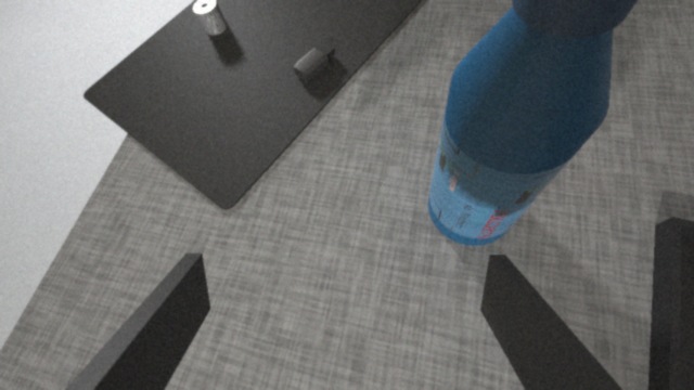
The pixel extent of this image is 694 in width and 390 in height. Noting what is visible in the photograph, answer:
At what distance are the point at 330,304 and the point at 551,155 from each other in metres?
0.150

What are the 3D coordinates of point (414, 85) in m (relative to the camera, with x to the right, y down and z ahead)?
(0.055, -0.090, 0.277)

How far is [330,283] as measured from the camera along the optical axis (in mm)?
218

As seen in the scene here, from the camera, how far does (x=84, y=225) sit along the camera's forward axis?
0.263 meters

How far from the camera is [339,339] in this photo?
20.3 cm

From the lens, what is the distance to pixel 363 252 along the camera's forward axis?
224mm

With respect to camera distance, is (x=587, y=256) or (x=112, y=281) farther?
(x=112, y=281)

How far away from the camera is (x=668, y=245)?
189mm

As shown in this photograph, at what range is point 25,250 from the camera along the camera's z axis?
109.9 centimetres

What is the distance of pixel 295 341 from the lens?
0.677ft

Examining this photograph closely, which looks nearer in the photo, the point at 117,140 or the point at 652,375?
the point at 652,375

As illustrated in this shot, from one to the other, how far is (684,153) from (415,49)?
0.202m

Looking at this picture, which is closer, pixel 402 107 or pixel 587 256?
pixel 587 256

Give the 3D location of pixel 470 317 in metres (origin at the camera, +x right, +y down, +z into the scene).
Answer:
(0.072, 0.072, 0.199)

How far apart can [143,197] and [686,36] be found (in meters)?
0.438

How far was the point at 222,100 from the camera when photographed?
296 mm

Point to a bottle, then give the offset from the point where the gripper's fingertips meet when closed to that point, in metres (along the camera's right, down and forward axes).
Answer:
(521, 113), offset (0.056, -0.057, -0.013)

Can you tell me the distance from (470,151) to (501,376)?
131 mm

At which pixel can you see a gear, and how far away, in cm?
(210, 16), 31.7 cm
